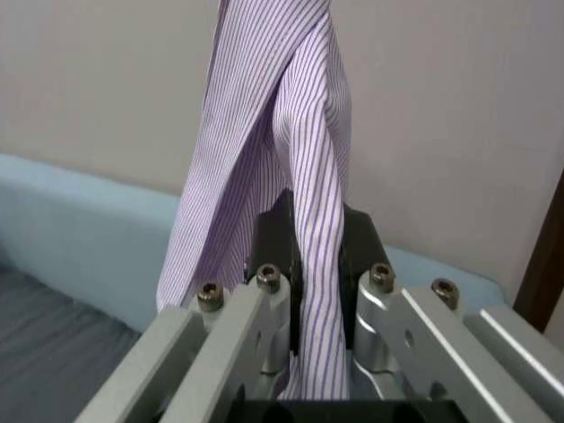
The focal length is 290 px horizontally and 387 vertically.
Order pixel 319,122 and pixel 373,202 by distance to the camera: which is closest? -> pixel 319,122
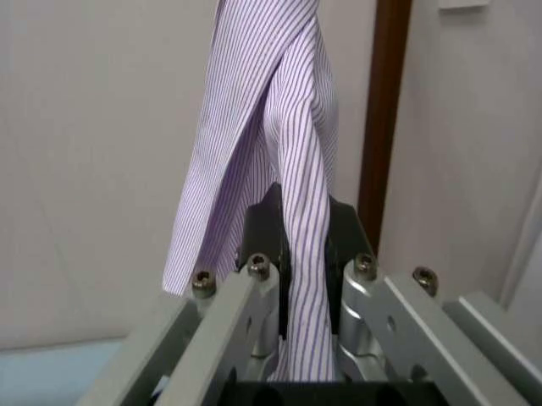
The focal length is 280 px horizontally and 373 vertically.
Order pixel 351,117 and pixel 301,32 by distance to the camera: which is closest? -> pixel 301,32
